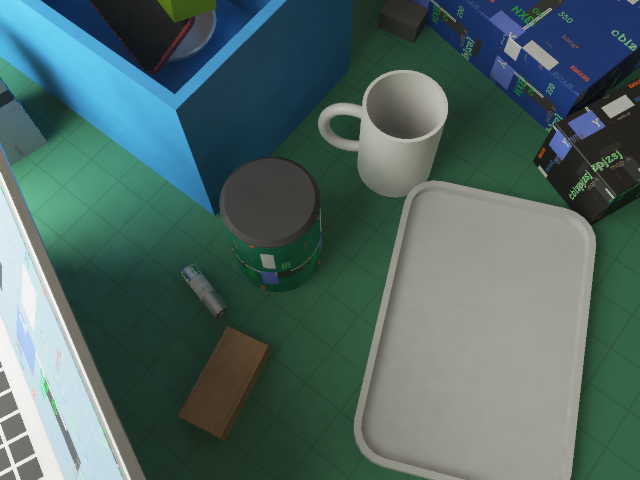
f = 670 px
Pixel <210, 182> has a depth from the camera of 55.1 centimeters.
The battery @ <205, 291> has a depth from the camera of 55.8 centimeters.
The can @ <273, 222> has a depth from the camera of 47.7 centimeters.
Pixel <266, 103> has a depth from the camera of 55.0 centimeters.
The tray @ <479, 339> has a depth from the camera of 55.2 centimeters.
Pixel <526, 296> has a depth from the camera of 56.6 centimeters.
The distance of the tray @ <479, 339> from the battery @ <205, 291> is about 23.1 centimeters.
Pixel <88, 157> appears at a camera distance of 62.4 centimeters.
